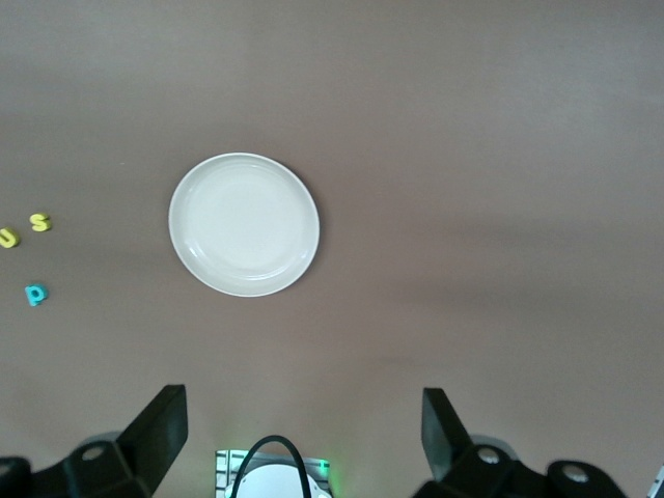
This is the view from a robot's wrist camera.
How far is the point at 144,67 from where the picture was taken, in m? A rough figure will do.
~0.49 m.
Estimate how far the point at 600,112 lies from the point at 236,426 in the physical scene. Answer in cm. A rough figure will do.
~71 cm.
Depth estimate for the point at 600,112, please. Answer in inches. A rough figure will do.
~20 in.
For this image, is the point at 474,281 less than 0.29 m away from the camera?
No.
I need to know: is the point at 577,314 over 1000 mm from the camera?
No.
